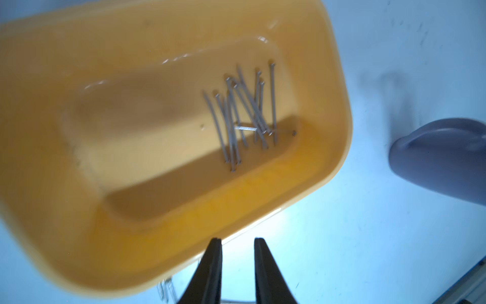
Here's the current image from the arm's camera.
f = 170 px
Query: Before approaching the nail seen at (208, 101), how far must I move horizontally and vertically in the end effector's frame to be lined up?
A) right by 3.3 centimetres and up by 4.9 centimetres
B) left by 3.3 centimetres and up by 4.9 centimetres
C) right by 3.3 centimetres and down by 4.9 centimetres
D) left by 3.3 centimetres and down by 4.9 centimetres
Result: B
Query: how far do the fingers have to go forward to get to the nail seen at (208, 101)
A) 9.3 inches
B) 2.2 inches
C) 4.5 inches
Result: C
